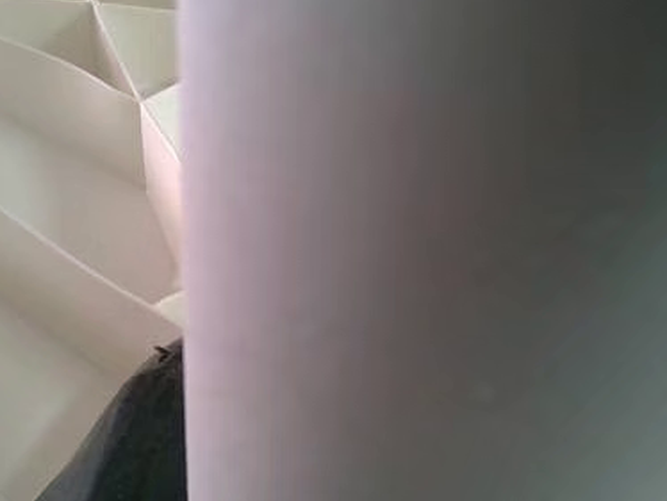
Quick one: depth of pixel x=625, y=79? Approximately 4.1 centimeters.
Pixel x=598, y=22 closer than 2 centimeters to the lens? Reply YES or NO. NO.
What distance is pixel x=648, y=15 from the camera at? Approximately 4.0 centimeters.
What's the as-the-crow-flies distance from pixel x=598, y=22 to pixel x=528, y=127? Approximately 0.7 centimeters.
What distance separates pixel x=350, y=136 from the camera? Approximately 4.6 centimeters.
